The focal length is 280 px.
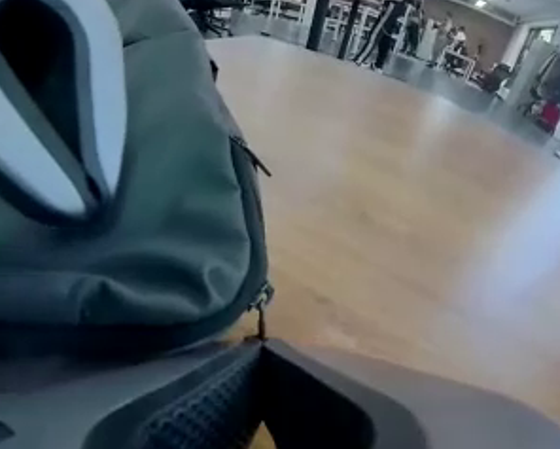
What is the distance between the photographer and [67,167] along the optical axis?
8.0cm

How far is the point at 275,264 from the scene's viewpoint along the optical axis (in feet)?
0.59

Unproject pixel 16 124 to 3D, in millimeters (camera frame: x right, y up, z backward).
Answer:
(-87, 32, -69)

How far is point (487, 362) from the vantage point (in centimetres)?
15.0

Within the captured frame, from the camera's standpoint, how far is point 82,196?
85mm

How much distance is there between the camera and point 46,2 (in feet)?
0.22

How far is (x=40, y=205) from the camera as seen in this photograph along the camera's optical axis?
7.8 centimetres

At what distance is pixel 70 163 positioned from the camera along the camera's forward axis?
0.08 meters

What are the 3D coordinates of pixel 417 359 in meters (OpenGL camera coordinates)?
(0.077, -0.076, -0.147)

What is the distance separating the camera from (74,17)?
7.6cm

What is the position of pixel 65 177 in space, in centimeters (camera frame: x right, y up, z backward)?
(-7.1, 1.5, -8.0)

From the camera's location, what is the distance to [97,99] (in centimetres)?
8.8

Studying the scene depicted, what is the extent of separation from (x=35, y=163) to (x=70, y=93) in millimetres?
29
